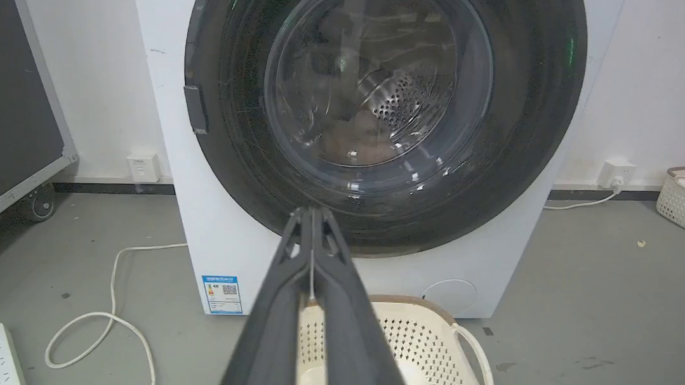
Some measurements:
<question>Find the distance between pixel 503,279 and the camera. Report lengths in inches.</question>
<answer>24 inches</answer>
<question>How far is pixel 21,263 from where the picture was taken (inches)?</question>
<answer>30 inches</answer>
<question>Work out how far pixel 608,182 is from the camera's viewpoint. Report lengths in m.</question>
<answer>1.15 meters</answer>
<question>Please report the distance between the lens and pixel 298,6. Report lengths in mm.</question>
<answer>385 millimeters</answer>
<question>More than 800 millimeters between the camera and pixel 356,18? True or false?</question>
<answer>false</answer>
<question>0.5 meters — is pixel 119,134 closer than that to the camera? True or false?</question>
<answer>false</answer>
